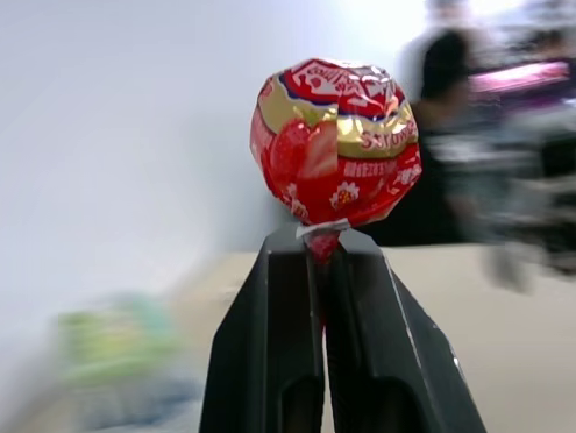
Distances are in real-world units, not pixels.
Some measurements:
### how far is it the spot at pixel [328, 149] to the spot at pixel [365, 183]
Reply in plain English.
Best guess: 0.9 centimetres.

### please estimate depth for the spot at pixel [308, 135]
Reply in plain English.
It's about 7.8 centimetres away.

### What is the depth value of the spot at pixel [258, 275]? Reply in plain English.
Its depth is about 7.4 centimetres.

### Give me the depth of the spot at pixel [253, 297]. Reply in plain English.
Close to 7.0 centimetres.

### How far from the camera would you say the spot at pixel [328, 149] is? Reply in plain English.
I'd say 7.8 centimetres.

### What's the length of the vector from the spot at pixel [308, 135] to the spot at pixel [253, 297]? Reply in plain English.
Close to 2.9 centimetres.

